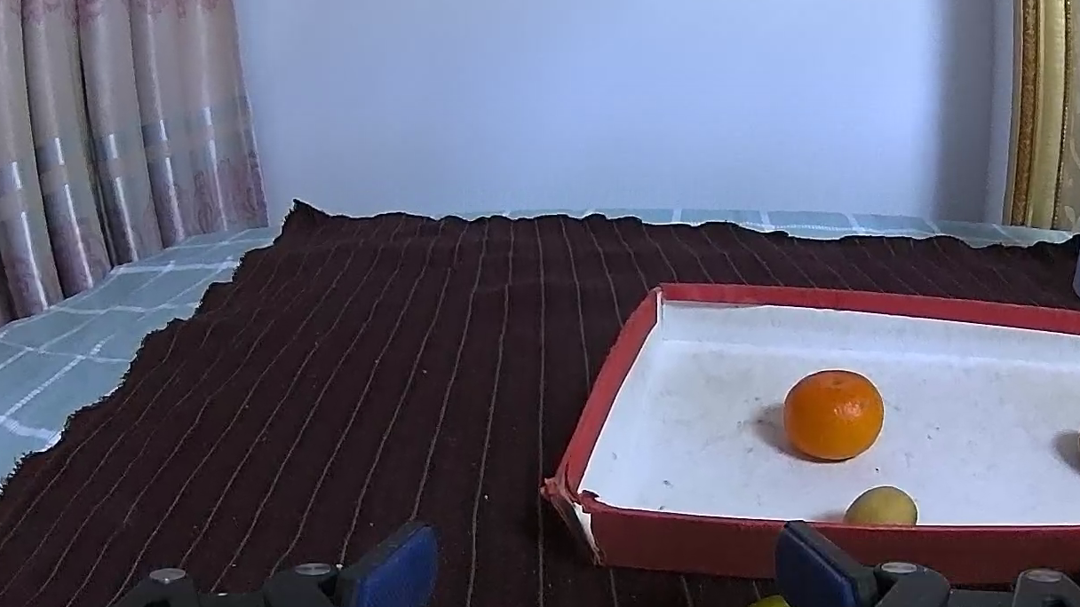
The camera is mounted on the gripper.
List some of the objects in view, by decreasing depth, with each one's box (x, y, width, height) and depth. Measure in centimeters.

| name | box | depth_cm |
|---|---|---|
| orange fruit | [783, 370, 101, 91] | 26.7 |
| green fruit | [844, 485, 73, 41] | 21.2 |

